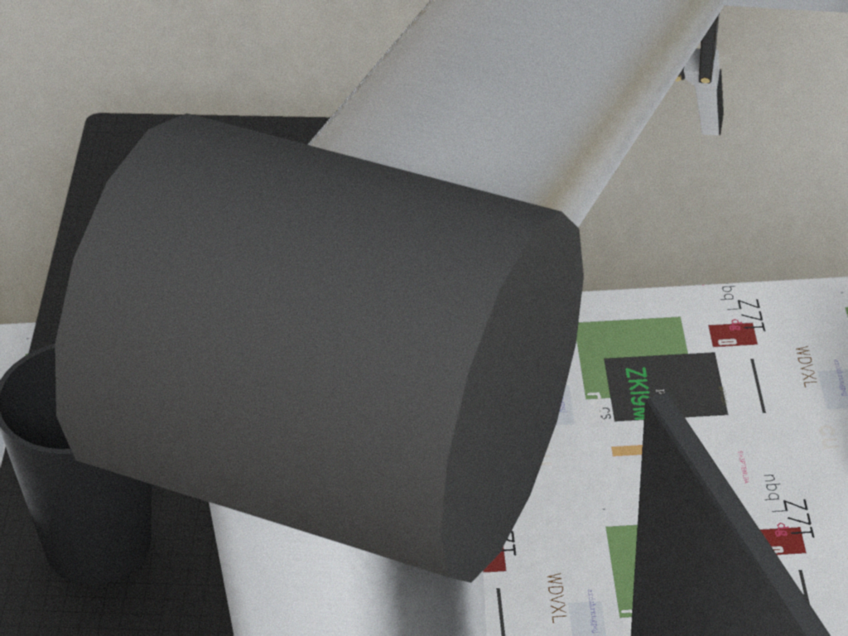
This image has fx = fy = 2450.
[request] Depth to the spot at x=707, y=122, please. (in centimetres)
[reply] 132.1 centimetres
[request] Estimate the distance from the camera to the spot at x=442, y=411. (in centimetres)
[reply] 64.9 centimetres
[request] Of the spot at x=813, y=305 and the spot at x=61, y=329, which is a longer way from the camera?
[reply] the spot at x=813, y=305
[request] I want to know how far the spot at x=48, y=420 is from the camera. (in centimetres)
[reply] 122.2 centimetres
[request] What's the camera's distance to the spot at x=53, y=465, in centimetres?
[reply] 115.7 centimetres
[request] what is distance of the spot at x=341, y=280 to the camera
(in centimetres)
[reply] 66.3 centimetres
